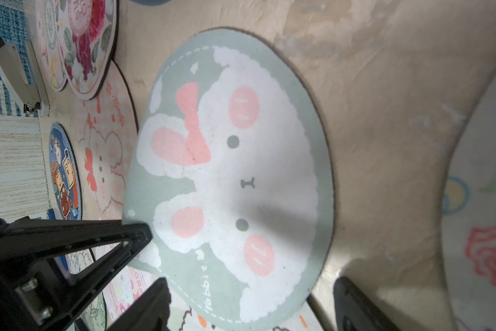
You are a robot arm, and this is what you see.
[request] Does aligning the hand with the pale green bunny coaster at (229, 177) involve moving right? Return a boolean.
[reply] False
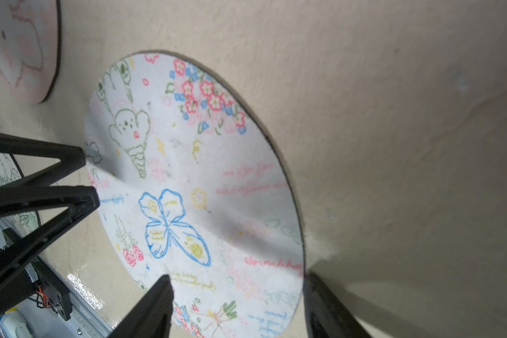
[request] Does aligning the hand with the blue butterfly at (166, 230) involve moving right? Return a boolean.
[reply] False
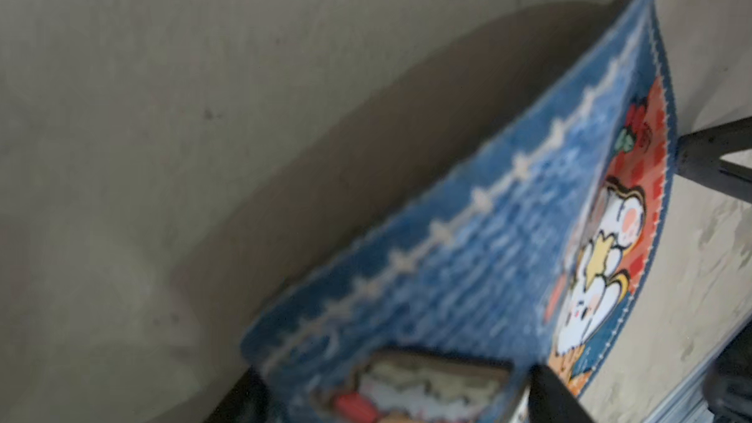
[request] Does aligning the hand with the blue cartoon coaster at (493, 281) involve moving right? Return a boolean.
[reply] True
